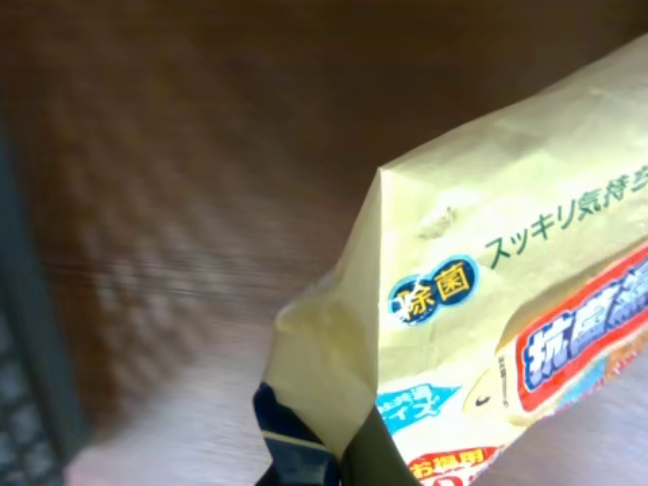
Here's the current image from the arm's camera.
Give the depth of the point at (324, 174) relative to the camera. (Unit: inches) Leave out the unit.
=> 8.6
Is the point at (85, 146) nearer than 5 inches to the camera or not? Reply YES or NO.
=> NO
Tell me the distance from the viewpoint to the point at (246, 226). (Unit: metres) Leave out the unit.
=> 0.245
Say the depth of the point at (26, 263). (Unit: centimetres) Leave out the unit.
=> 28.7
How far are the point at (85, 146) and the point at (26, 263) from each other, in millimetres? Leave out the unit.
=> 95
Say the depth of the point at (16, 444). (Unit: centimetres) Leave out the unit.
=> 28.6
